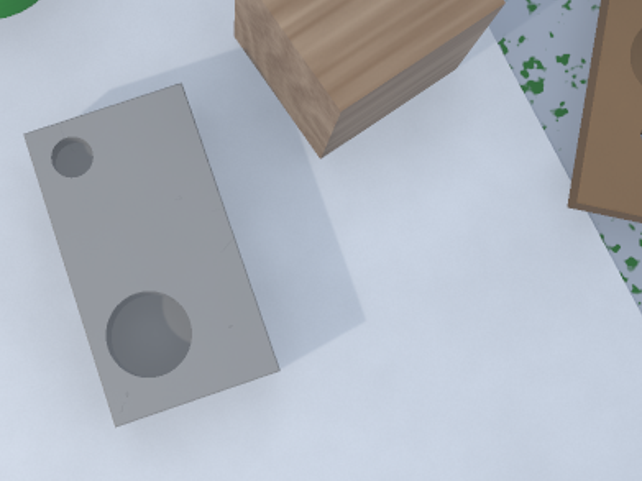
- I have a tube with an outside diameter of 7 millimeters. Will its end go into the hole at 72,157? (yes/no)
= yes
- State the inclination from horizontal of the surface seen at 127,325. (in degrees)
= 0
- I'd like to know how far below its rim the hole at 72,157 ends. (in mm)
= 8
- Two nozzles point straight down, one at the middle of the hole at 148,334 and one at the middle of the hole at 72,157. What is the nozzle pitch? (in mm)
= 61
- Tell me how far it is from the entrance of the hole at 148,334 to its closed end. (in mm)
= 14
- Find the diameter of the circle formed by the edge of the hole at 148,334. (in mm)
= 26
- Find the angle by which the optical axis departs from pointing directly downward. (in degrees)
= 10
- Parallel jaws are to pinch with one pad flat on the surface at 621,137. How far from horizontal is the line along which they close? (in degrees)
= 90
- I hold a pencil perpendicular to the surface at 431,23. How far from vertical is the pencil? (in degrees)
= 0
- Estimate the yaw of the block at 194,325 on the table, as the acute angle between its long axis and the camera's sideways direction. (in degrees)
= 71
